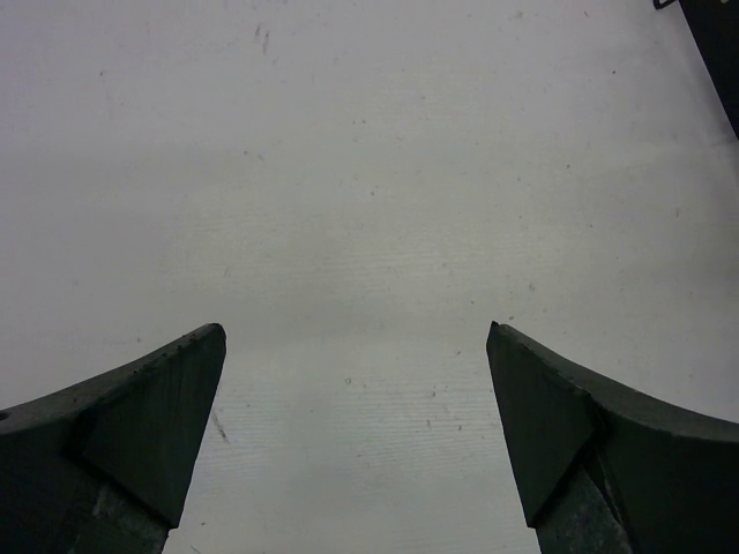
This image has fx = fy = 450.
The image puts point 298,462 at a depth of 32.8 cm.
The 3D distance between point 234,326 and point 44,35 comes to 26.6 cm.
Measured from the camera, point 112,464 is 8.8 cm away.
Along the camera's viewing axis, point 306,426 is 33.0 cm out.
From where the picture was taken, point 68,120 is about 33.5 cm away.
